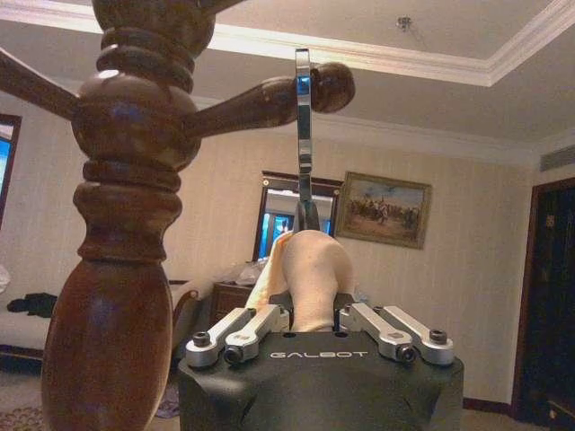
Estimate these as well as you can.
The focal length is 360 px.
the surface at (468,92) distance from lens: 2.55 m.
the surface at (455,151) depth from viewpoint: 3.40 m.
distance camera to the surface at (475,91): 2.52 m.
depth reading for the surface at (466,252): 3.34 m.
which nearer the surface at (55,333) or the surface at (30,152): The surface at (55,333).
Euclidean distance the surface at (475,91) to the surface at (455,151): 0.96 m.
the surface at (343,188) z-depth: 3.36 m.
point-to-point distance the surface at (343,188)–the surface at (30,152): 3.02 m.
